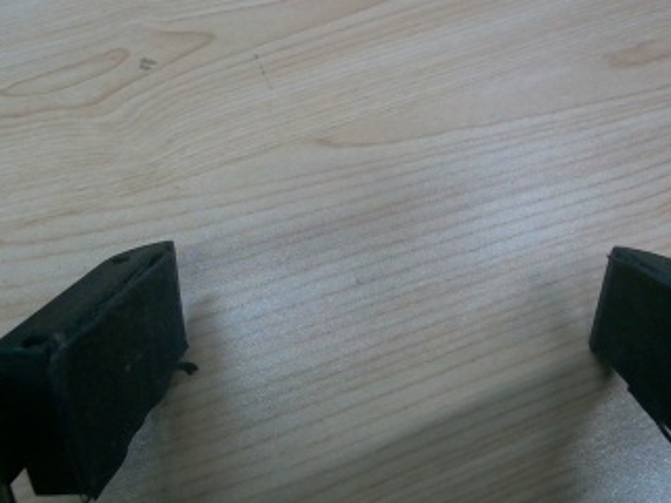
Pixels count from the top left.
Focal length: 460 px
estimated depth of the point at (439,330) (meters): 0.11
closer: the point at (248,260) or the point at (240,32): point at (248,260)
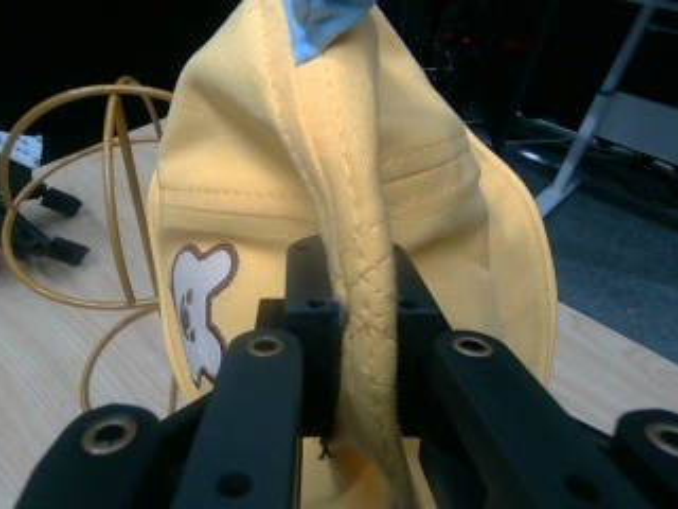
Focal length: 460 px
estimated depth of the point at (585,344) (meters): 0.45
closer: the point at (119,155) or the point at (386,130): point at (386,130)
